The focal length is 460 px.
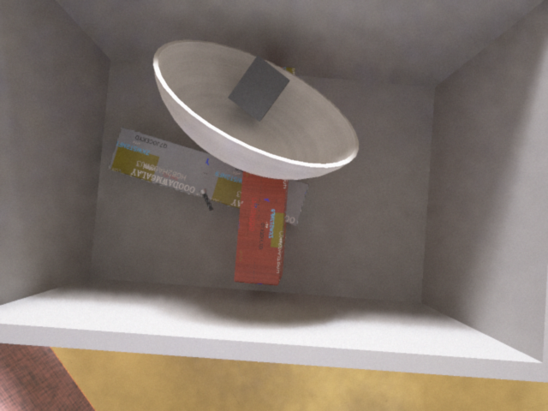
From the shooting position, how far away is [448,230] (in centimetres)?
44.2

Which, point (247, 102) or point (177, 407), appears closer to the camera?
point (247, 102)

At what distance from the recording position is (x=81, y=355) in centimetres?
49.1

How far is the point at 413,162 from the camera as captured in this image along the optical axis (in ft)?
1.659

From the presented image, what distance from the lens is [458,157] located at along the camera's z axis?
432 millimetres

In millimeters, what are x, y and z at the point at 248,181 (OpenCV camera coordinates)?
(-23, -21, 413)

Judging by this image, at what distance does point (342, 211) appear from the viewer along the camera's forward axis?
50.2cm

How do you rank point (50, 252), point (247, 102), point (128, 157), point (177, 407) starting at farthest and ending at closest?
1. point (177, 407)
2. point (128, 157)
3. point (50, 252)
4. point (247, 102)

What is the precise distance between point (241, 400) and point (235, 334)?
23.6cm

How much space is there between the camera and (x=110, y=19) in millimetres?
397

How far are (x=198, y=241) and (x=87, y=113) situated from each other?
6.69 inches

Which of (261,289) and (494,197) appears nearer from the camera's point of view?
(494,197)

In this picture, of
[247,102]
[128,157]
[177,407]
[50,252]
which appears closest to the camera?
[247,102]

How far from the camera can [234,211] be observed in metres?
0.499

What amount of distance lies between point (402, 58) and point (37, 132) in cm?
32.4

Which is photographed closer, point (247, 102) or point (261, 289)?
point (247, 102)

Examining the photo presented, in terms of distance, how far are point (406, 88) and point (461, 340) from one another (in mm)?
288

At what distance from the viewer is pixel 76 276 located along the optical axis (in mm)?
456

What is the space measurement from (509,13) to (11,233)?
39.2cm

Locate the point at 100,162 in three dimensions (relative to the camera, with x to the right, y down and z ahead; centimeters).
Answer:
(-18.7, -4.7, 49.7)

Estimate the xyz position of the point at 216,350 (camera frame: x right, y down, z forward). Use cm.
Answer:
(-3.5, 8.7, 27.8)

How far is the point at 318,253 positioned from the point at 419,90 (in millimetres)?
211

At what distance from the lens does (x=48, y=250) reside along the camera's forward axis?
391 millimetres
